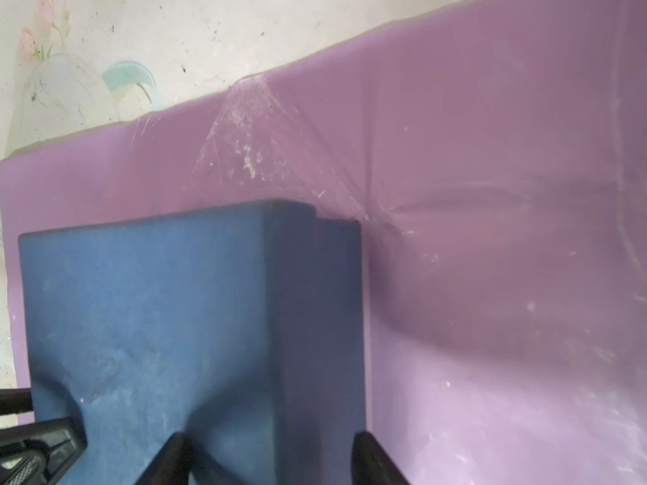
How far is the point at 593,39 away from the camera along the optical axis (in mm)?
113

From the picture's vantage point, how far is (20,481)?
3.88 inches

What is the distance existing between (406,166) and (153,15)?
0.170 metres

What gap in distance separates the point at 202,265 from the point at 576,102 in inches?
4.76

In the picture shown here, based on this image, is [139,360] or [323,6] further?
[323,6]

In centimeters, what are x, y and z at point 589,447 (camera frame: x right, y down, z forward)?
(8.4, 6.2, 11.4)

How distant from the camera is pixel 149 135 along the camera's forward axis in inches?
7.43

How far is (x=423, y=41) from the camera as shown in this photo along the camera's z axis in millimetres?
130

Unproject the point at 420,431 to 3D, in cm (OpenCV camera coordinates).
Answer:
(3.8, 7.2, 13.2)

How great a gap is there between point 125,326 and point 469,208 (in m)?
0.125

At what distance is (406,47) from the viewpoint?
13.2 cm

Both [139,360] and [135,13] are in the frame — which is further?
[135,13]

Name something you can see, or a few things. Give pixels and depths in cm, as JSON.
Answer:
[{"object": "paper", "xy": [539, 262], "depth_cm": 11.8}]

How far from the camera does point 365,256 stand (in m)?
0.140

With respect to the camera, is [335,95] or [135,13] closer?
[335,95]

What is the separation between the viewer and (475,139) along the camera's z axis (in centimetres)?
12.4

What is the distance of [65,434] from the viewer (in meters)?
0.105

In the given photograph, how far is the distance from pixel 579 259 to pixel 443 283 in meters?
0.039
